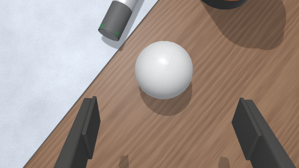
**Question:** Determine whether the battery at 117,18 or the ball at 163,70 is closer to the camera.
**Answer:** The ball is the nearer one.

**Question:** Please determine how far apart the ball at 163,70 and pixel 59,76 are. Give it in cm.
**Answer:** I get 9.0 cm.

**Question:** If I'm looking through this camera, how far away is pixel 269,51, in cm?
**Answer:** Roughly 19.6 cm.

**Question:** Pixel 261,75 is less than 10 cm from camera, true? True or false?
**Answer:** false

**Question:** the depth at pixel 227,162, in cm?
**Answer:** Approximately 18.0 cm.

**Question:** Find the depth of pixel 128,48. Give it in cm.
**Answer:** Close to 19.2 cm.

